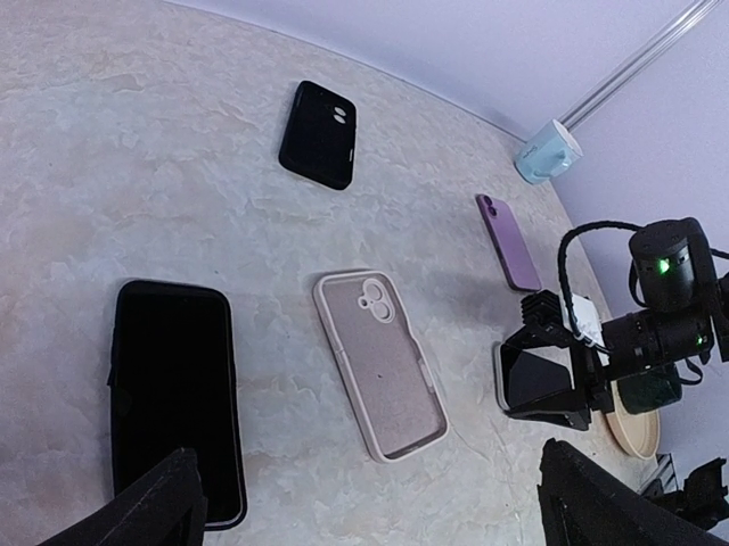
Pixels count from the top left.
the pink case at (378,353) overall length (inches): 6.1
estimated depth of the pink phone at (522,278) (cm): 49.1
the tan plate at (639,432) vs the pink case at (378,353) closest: pink case
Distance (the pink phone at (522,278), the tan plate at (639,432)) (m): 0.341
